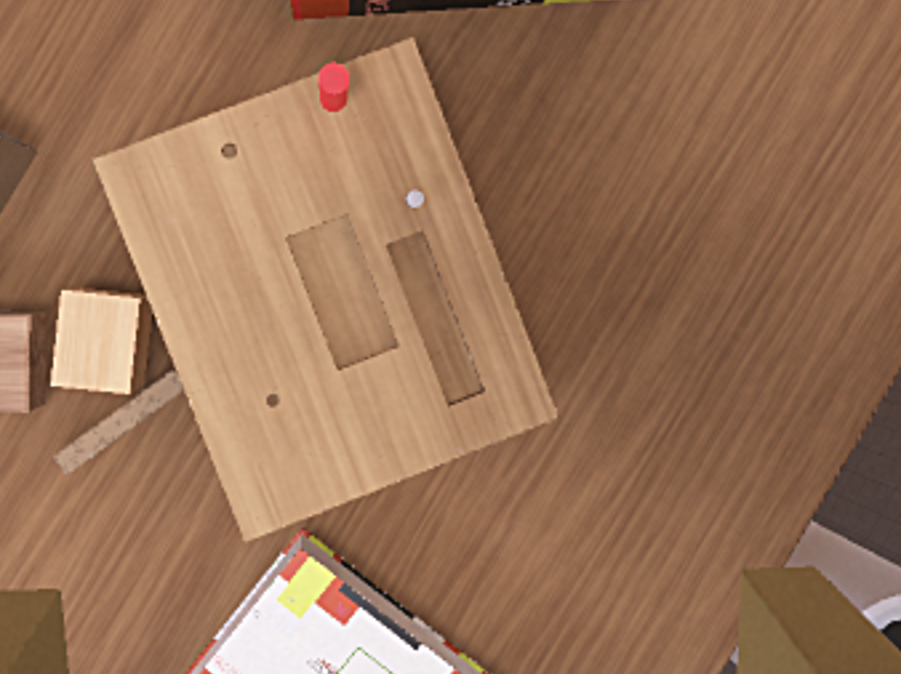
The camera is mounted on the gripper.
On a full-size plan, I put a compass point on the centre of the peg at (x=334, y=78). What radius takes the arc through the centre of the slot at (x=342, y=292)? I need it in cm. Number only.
7.1

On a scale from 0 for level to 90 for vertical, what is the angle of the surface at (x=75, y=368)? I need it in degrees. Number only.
0

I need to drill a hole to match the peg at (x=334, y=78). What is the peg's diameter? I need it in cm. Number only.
1.0

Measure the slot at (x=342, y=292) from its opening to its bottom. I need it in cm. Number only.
0.7

